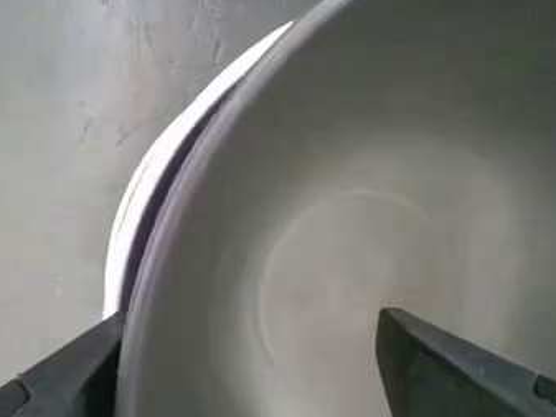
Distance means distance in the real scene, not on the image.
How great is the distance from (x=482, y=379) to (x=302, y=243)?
0.069m

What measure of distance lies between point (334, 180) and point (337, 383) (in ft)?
0.179

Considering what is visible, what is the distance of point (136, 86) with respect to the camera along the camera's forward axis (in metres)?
0.247

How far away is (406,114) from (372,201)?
0.079 ft

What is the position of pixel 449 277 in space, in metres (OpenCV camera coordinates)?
(0.045, 0.019, 0.149)

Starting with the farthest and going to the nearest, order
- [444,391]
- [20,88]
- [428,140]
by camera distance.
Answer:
[20,88]
[428,140]
[444,391]

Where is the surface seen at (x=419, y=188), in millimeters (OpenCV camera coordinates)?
(36, -5, 144)

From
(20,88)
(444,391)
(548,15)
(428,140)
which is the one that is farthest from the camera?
(20,88)

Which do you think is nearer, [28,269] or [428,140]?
[428,140]

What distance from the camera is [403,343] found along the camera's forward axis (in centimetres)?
9.5

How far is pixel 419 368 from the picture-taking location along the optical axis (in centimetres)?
9.0

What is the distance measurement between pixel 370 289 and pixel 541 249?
45 millimetres

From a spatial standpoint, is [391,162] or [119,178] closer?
[391,162]

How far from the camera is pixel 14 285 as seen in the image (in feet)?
0.795

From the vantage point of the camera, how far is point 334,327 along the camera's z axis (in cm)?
14.4

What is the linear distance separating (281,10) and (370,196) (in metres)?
0.147

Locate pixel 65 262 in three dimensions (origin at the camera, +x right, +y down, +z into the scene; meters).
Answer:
(-0.103, 0.026, 0.246)

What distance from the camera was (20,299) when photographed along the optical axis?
0.243 m

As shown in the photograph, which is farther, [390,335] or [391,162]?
[391,162]

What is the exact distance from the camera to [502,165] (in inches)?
5.60

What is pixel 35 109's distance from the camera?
0.784 ft

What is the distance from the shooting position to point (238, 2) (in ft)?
0.829

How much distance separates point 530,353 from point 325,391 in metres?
0.055
